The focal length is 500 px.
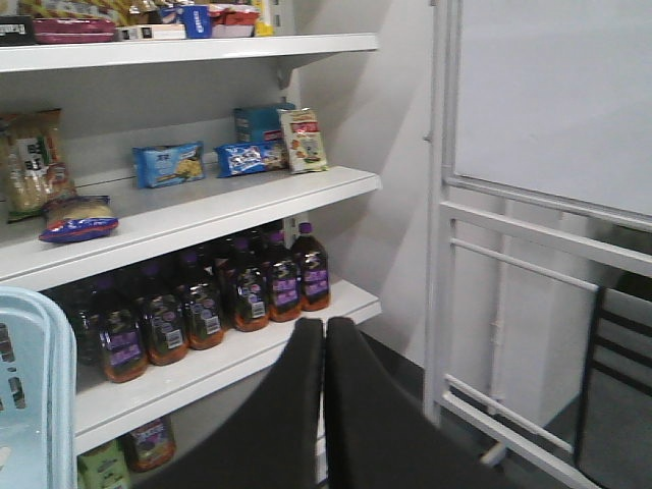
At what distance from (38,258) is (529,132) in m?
0.735

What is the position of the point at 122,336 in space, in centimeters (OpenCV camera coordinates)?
(-37.8, 20.0, 93.6)

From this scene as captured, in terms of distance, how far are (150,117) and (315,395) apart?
3.871 ft

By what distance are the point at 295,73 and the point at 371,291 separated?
70.3cm

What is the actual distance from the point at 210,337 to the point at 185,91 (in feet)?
1.914

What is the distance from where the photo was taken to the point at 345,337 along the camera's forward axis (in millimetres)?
104

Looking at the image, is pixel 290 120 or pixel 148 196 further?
pixel 290 120

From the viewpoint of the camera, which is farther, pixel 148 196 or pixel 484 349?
pixel 484 349

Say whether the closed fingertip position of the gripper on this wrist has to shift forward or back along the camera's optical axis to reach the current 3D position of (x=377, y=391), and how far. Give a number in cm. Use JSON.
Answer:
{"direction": "back", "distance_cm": 3.7}

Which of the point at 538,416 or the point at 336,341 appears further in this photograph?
the point at 538,416

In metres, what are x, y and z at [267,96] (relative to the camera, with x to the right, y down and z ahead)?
(-0.161, -0.357, 1.360)

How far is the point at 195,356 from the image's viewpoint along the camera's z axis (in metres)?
1.033

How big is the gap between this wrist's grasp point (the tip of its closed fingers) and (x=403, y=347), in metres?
1.450

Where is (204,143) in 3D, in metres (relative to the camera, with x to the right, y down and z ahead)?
(-0.306, -0.213, 1.257)

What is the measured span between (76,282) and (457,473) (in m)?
1.082

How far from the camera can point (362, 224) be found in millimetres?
1532

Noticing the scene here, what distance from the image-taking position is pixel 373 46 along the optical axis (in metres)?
1.052

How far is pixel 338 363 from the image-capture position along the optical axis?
0.094 m

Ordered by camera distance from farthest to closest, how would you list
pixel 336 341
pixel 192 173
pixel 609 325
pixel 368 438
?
pixel 192 173 → pixel 609 325 → pixel 336 341 → pixel 368 438

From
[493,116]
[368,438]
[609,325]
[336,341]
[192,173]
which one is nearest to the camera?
[368,438]

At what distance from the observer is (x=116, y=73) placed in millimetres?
1089

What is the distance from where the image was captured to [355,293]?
1.269m

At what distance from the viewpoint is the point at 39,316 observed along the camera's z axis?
0.326 meters

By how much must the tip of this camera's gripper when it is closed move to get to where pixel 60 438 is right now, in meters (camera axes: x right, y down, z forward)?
(-0.159, 0.095, 0.182)

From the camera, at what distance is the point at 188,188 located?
1.112 meters

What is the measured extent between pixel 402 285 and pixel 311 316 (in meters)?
0.391

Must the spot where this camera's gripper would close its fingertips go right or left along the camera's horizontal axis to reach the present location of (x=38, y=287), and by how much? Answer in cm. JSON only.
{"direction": "left", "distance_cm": 41.6}
